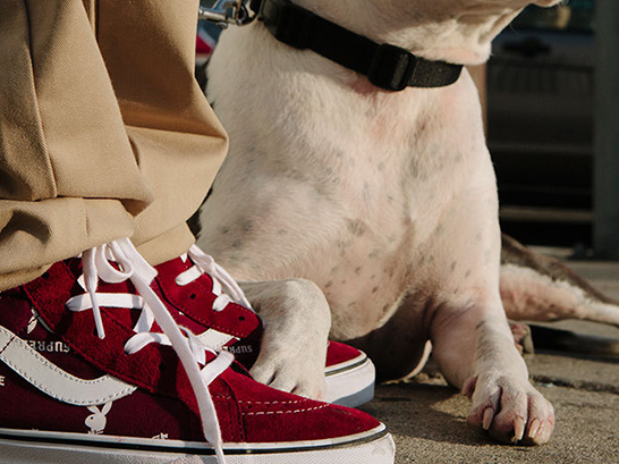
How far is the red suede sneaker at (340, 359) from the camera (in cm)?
153.0
